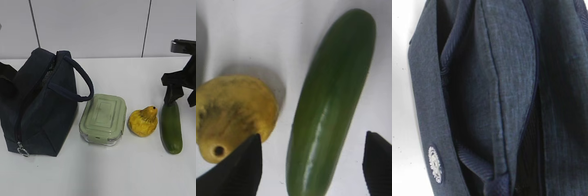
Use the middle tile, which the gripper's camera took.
[INFO] fingertip plane to the pear at <233, 115>: 0.044 meters.
[INFO] L/R of the pear at <233, 115> w.r.t. gripper: Left.
[INFO] the cucumber at <331, 103> lateral position vs fingertips: Right by 0.016 meters.
[INFO] fingertip plane to the cucumber at <331, 103>: 0.057 meters.
